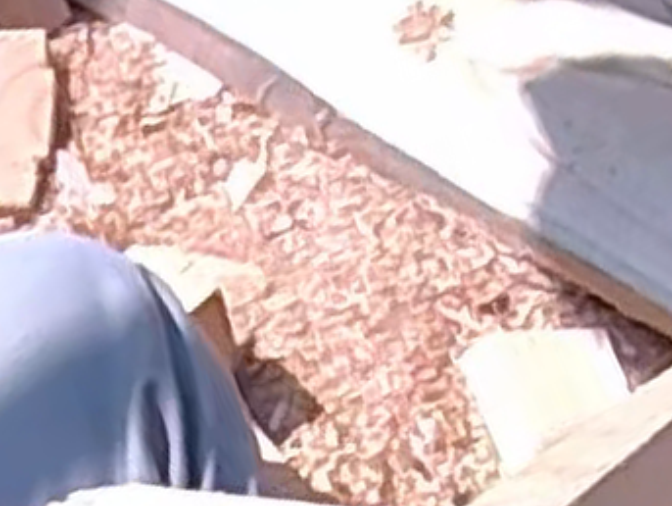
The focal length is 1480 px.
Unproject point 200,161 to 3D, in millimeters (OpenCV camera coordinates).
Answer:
(-69, -46, 754)

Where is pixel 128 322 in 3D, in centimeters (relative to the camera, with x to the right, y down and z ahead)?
(-6.2, 2.1, 45.0)

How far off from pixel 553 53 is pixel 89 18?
0.26 m

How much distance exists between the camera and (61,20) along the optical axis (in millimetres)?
815

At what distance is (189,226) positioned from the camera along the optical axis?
71.9cm

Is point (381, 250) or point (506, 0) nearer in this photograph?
point (381, 250)

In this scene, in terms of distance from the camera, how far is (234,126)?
0.77 metres

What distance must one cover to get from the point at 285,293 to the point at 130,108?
0.14 metres

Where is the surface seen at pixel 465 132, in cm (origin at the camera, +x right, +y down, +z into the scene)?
(6.6, -6.1, 75.3)

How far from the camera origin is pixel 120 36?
0.81 m

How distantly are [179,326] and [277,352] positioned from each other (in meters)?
0.23

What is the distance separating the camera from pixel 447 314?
718 mm

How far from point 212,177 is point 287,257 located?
2.41 inches

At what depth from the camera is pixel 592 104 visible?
0.76 meters

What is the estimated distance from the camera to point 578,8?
797mm

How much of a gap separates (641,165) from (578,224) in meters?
0.05

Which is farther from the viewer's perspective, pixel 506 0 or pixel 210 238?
pixel 506 0

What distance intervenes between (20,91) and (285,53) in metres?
0.14

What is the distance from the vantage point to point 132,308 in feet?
1.49

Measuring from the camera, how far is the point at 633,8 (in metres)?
0.80
